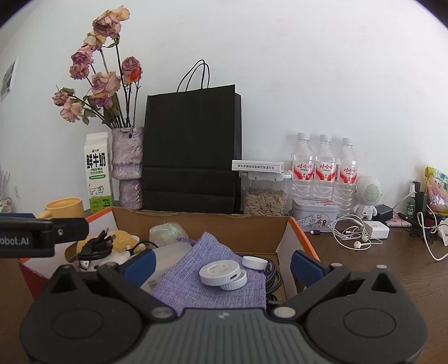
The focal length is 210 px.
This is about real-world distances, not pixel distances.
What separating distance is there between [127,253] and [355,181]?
1.760 feet

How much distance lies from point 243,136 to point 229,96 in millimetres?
145

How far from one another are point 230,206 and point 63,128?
0.855 m

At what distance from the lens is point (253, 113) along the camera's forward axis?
530 mm

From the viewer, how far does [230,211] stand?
1.607 ft

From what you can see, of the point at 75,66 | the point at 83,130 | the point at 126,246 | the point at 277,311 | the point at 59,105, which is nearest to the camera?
the point at 277,311

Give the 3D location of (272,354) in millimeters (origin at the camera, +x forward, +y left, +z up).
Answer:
(39, -12, -37)

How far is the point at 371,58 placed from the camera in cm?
39.5

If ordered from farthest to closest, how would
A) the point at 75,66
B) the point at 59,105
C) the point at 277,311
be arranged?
the point at 59,105 → the point at 75,66 → the point at 277,311

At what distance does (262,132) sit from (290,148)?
0.089 meters

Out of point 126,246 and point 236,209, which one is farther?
point 236,209

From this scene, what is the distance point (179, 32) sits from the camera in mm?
501

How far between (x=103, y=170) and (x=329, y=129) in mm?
632

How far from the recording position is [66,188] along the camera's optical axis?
2.505ft

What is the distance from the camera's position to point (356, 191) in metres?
0.477

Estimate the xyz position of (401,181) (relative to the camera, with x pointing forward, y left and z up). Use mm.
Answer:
(467, -545, 65)

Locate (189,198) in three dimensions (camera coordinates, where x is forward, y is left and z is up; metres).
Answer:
(0.509, 0.087, 0.009)

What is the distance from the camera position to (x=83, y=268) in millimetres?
189

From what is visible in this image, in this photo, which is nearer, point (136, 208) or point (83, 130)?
point (136, 208)

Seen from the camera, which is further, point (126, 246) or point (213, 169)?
point (213, 169)

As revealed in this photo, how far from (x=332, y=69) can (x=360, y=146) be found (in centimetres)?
23.7

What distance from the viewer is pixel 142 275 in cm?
10.4

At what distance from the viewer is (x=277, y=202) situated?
45.7cm
